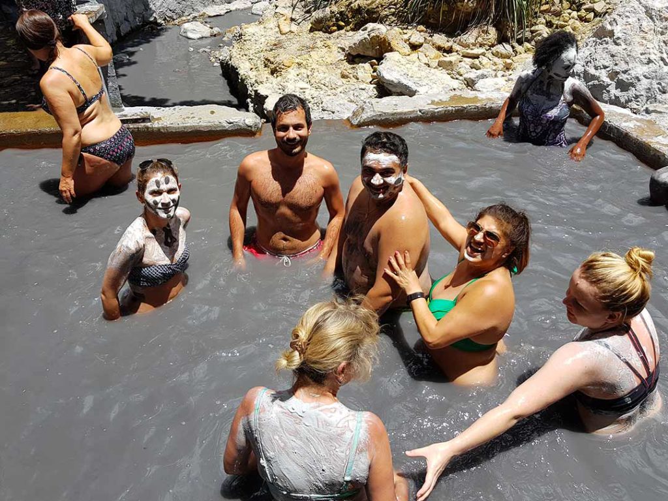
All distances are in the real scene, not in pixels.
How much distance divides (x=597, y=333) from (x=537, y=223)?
239 centimetres

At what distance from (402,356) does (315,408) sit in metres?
1.49

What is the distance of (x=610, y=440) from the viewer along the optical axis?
116 inches

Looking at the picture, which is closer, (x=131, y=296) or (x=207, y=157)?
(x=131, y=296)

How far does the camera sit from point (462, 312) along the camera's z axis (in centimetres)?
292

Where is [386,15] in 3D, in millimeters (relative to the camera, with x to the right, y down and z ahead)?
(895, -3996, 9430)

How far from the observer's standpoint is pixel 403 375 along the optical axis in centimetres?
343

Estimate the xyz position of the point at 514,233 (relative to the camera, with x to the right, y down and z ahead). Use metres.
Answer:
(0.96, -0.09, 2.94)

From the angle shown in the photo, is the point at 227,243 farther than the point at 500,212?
Yes

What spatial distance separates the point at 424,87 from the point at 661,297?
438 centimetres

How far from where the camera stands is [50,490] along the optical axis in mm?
2748

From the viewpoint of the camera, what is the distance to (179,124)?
6.01m

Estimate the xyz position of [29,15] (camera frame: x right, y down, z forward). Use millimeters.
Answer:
(-2331, -1796, 4238)

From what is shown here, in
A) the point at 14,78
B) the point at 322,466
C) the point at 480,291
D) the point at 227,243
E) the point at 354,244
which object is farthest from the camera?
the point at 14,78

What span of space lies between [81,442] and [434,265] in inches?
109

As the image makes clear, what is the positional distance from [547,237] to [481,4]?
5.70m

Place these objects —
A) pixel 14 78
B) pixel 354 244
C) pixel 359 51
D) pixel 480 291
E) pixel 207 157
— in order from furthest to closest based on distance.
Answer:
pixel 14 78
pixel 359 51
pixel 207 157
pixel 354 244
pixel 480 291

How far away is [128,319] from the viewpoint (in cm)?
375

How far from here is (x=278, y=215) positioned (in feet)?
13.7

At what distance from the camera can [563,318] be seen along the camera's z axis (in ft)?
12.8

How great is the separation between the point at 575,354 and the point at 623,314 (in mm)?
283

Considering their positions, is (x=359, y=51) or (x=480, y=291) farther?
(x=359, y=51)

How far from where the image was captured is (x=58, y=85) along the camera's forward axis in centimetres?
450
